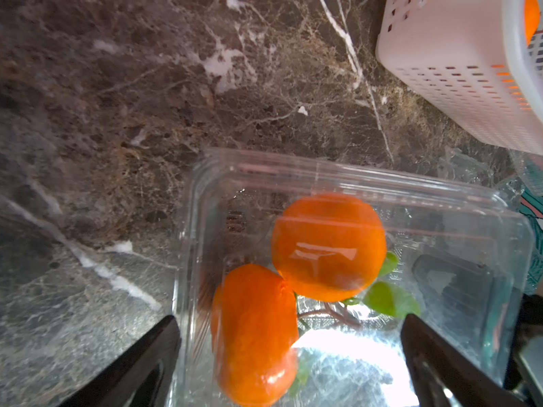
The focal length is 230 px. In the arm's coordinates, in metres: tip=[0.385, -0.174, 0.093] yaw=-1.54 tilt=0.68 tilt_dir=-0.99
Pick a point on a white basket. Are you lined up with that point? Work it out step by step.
White basket: pixel (503, 105)
Going straight down, the gripper lands at: (225, 262)
Error right in the picture: about 0.212 m
Error up in the picture: about 0.109 m
Picture right, in the arm's axes = (cos(yaw), sin(yaw)) = (cos(-1.54), sin(-1.54)) = (0.031, -1.000)
Picture up, in the arm's axes = (-sin(yaw), cos(yaw)) = (1.000, 0.031)
Move = error right * picture right + error up * picture up = 0.212 * (0.031, -1.000) + 0.109 * (1.000, 0.031) = (0.116, -0.209) m
Goal = tip + move = (0.385, -0.174) + (0.116, -0.209) = (0.501, -0.383) m
Length of the move = sqrt(0.116^2 + (-0.209)^2) = 0.239 m
Lined up (within 0.02 m)? 0.239 >= 0.02, so no
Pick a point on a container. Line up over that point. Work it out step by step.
Container: pixel (233, 187)
Going straight down, the gripper lands at: (225, 262)
Error right in the picture: about 0.008 m
Error up in the picture: about 0.049 m
Picture right, in the arm's axes = (cos(yaw), sin(yaw)) = (cos(-1.54), sin(-1.54)) = (0.031, -1.000)
Picture up, in the arm's axes = (-sin(yaw), cos(yaw)) = (1.000, 0.031)
Move = error right * picture right + error up * picture up = 0.008 * (0.031, -1.000) + 0.049 * (1.000, 0.031) = (0.049, -0.006) m
Goal = tip + move = (0.385, -0.174) + (0.049, -0.006) = (0.434, -0.180) m
Length of the move = sqrt(0.049^2 + (-0.006)^2) = 0.049 m
Already lined up (within 0.02 m)? 0.049 >= 0.02, so no
